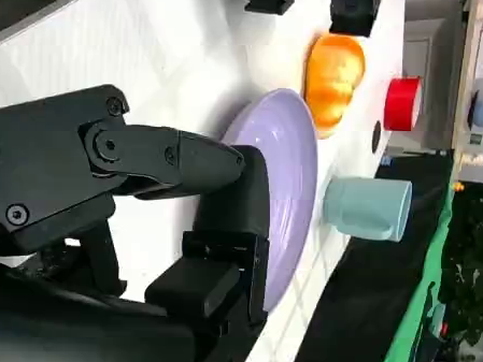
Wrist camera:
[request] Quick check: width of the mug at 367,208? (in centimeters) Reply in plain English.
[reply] To fit around the mug at 367,208, the fingers should spread 10.4 centimeters.
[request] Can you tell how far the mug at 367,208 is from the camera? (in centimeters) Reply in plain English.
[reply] The mug at 367,208 sits 52.2 centimeters from the camera.
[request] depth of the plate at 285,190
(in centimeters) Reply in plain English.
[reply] The camera is separated from the plate at 285,190 by 41.1 centimeters.
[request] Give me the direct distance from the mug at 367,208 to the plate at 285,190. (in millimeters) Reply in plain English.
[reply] Between the mug at 367,208 and the plate at 285,190, the distance is 166 millimeters.
